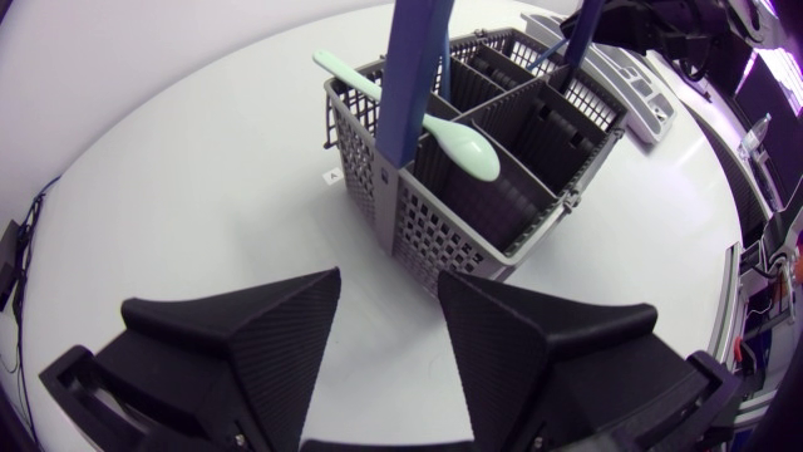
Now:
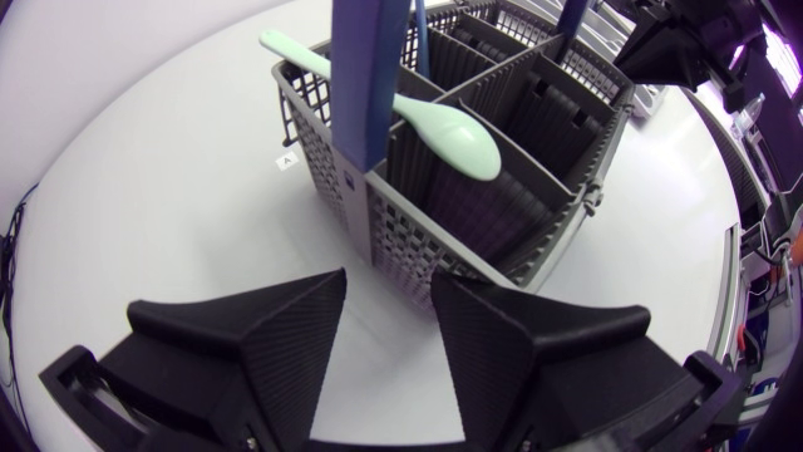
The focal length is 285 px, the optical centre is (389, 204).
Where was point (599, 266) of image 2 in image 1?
[605, 279]
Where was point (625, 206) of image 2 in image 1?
[630, 226]
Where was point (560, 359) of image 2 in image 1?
on the gripper
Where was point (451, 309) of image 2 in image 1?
on the gripper
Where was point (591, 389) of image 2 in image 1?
on the gripper
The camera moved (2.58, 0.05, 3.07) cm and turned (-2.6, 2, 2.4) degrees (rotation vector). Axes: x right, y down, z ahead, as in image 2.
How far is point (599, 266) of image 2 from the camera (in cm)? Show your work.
In image 1: (605, 279)
Lens distortion: too large to triangulate
Estimated depth: about 20.1 cm
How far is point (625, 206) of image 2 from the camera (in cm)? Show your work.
In image 1: (630, 226)
Lens distortion: too large to triangulate
Estimated depth: about 23.4 cm
